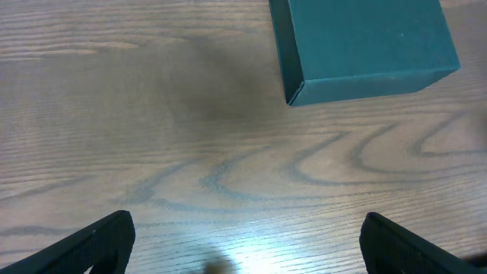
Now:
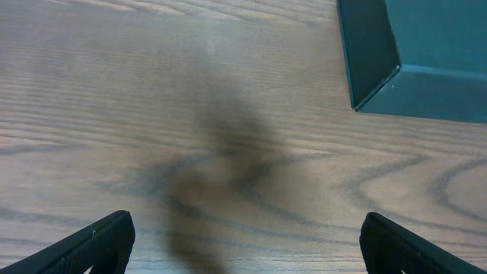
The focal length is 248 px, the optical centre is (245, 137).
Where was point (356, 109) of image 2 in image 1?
[289, 104]
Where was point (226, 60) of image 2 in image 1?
[180, 83]
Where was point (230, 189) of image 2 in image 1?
[200, 186]
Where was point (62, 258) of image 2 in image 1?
on the gripper
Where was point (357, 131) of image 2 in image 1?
[291, 122]
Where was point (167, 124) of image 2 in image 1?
[146, 147]
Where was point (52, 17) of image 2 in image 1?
[32, 74]
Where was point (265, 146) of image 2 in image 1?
[221, 149]
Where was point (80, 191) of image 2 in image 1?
[98, 208]
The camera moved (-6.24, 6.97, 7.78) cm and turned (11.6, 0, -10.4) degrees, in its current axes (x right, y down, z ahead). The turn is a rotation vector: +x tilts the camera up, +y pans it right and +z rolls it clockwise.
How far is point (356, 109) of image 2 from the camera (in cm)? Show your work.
Same point in image 1: (289, 104)
Lens distortion: small
Corrected for the turn = (289, 104) rotated by (-11.6, 0, 10.4) degrees = (290, 163)
Shift in x = 290 - 356 = -66 px
Pixels from centre = 290 - 245 = 45 px
Depth = (focal length * move right - pixels from centre * move ahead) / shift = (248 * (-6.24) - 45 * 7.78) / (-66) = (-1547.52 - 350.1) / (-66) = -1897.62 / (-66) = 28.8 cm
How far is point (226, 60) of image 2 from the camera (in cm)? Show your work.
Same point in image 1: (180, 83)
Lens distortion: small
Corrected for the turn = (180, 83) rotated by (-11.6, 0, 10.4) degrees = (188, 123)
Shift in y = 123 - 60 = 63 px
Pixels from centre = 123 - 137 = -14 px
Depth = (focal length * move down - pixels from centre * move ahead) / shift = (248 * 6.97 - (-14) * 7.78) / 63 = (1728.56 - (-108.92)) / 63 = 1837.48 / 63 = 29.2 cm
